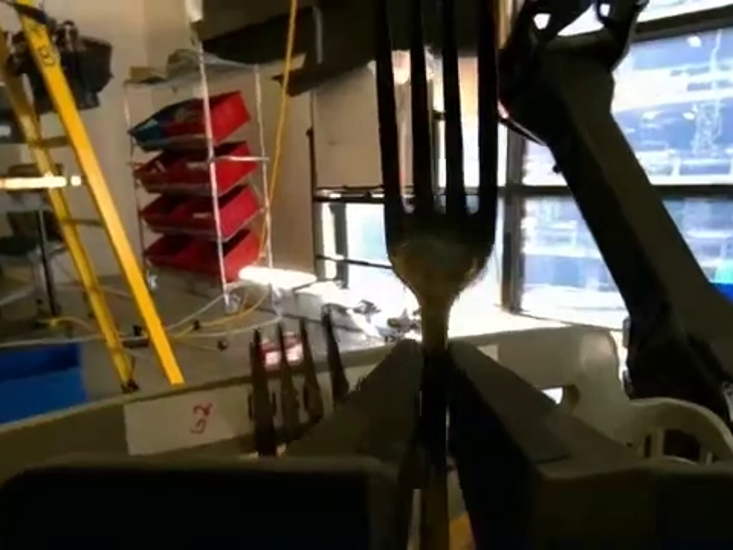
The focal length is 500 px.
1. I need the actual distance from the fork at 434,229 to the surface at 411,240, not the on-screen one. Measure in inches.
Approx. 0.2 in
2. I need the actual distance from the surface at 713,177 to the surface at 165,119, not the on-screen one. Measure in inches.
Approx. 135.7 in
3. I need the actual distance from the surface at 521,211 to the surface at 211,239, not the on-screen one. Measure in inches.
Approx. 82.3 in
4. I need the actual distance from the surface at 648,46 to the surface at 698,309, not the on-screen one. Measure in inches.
Approx. 109.2 in
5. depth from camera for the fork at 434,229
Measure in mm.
Approx. 99 mm
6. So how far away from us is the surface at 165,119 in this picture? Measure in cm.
Approx. 358.7 cm
